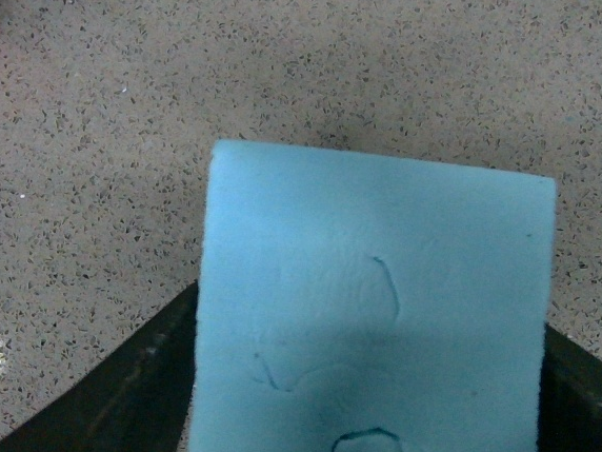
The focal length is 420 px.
Which of the surface at <263, 219> or the surface at <192, 89> is the shorter distance from the camera?
surface at <263, 219>
What distance separates the surface at <82, 36> from the camera in cm? Number only.
19.2
The surface at <221, 181> — depth in cm? Number only.
6.9
Depth estimate for the surface at <99, 248>, please. Use cm. Number only.
18.3
